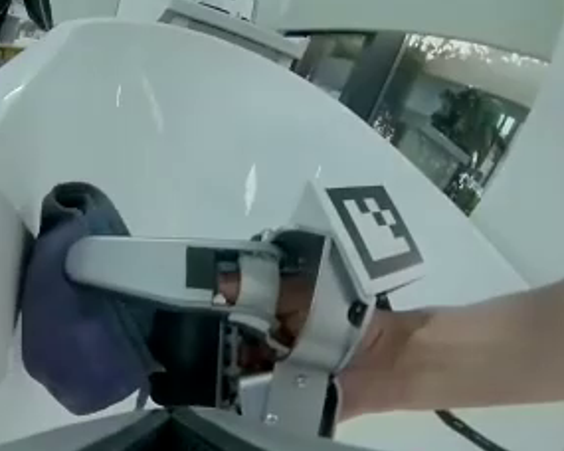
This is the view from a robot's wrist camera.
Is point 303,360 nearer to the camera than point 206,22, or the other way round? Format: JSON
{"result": "point 303,360"}
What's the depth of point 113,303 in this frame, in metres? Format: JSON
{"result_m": 0.127}
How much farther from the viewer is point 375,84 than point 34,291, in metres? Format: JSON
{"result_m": 1.125}
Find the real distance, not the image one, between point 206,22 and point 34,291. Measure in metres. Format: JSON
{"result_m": 1.090}
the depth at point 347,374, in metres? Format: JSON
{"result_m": 0.158}
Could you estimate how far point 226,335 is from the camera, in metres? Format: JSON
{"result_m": 0.151}
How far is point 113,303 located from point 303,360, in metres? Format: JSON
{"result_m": 0.097}
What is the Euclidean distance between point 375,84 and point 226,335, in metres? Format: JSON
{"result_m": 1.330}
